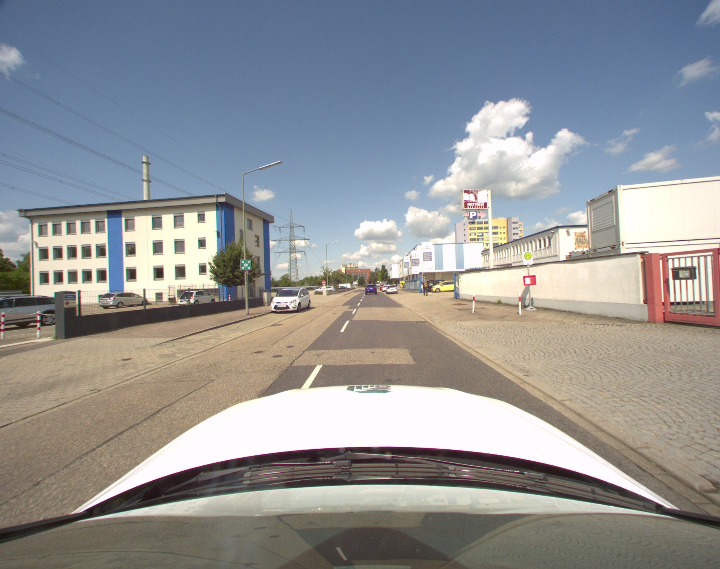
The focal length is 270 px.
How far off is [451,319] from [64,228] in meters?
47.5

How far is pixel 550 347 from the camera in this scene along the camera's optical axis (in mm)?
6167

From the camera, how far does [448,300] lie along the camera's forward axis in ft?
67.7

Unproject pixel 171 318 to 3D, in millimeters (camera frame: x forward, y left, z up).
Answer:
(13032, 9382, -1704)

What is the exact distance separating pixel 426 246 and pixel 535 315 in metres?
27.5

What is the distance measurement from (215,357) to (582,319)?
1161 cm

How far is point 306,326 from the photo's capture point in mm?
11488

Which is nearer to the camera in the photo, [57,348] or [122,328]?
[57,348]

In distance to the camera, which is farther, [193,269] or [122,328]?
[193,269]

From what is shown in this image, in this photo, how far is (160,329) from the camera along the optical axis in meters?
11.0

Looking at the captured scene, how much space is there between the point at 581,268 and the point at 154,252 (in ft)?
133

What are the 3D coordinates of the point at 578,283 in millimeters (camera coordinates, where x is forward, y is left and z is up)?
(10272, -8142, -31)

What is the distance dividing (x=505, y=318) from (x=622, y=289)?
3.55 m

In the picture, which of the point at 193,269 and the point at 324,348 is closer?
the point at 324,348

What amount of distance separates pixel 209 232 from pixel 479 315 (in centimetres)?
3119

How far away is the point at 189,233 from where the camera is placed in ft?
104

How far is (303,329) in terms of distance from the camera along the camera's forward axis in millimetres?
10606

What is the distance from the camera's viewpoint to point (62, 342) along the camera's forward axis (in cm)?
883

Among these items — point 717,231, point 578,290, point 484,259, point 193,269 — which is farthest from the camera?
point 484,259

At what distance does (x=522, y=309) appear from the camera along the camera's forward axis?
434 inches

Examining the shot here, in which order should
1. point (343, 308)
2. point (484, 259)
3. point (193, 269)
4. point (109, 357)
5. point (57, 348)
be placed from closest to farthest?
point (109, 357), point (57, 348), point (343, 308), point (193, 269), point (484, 259)

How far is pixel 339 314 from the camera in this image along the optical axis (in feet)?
51.2

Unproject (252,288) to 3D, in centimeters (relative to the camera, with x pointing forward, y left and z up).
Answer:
(3724, 1550, -81)
